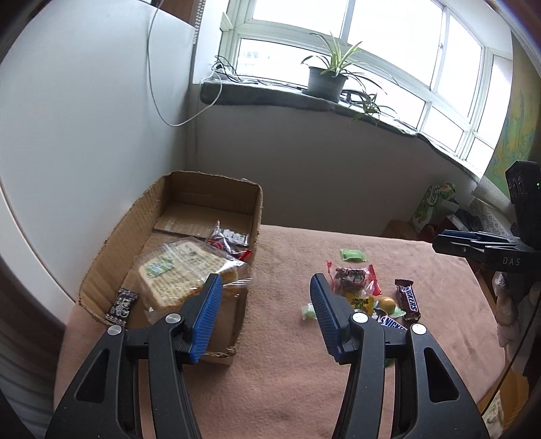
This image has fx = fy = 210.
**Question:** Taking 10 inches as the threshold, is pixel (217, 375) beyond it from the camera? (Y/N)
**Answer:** N.

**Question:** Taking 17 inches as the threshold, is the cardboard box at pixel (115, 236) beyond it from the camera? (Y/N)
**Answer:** N.

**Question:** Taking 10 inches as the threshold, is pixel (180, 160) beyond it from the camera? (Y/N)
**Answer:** Y.

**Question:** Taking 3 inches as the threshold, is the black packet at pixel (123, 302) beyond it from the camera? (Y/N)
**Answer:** Y.

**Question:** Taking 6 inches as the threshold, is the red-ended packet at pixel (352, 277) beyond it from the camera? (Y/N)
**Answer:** Y.

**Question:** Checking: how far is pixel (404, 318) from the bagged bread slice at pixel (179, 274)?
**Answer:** 12.3 inches.

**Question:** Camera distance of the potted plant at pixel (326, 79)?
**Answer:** 22.6 inches.

